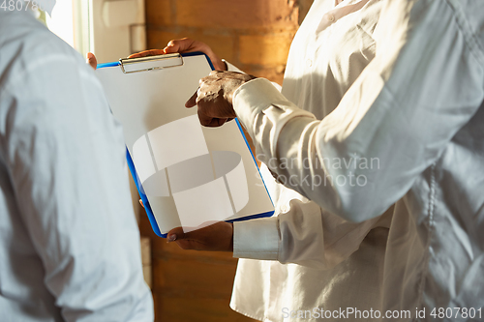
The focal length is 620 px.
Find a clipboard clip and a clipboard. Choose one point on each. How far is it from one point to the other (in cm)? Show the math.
Clipboard clip: pixel (150, 63), depth ≈ 109.2 cm
Clipboard: pixel (181, 145), depth ≈ 111.3 cm
Difference across the image ≈ 15.4 cm
Depth difference = 111.3 - 109.2 = 2.1 cm
Distance = sqrt(difference across the image^2 + depth difference^2) = sqrt(15.4^2 + 2.1^2) = 15.5 cm
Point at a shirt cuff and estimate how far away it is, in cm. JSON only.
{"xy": [257, 239], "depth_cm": 107.2}
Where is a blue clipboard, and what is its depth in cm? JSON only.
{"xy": [133, 166], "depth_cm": 104.4}
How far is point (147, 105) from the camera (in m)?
1.079
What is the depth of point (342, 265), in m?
1.068
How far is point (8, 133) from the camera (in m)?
0.709
